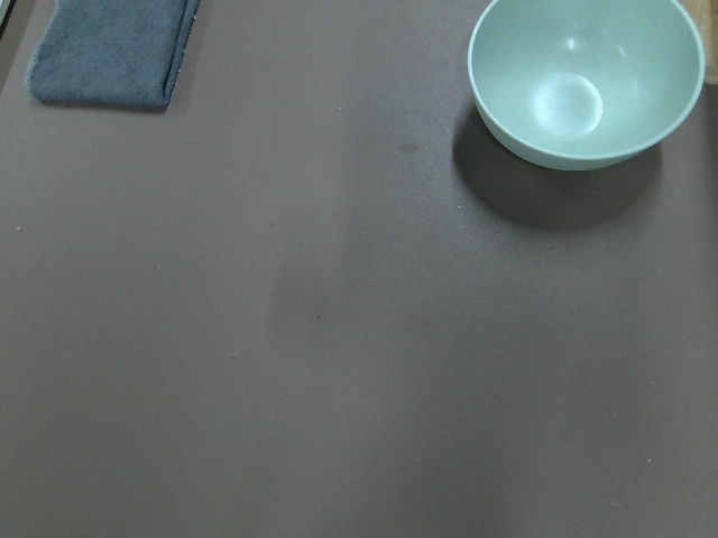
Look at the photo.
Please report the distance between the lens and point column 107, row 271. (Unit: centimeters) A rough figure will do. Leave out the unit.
38
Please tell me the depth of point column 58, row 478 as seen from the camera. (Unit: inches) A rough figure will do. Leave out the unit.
14
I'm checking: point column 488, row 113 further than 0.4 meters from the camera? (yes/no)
No.
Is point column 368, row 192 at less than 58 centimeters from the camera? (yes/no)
Yes.
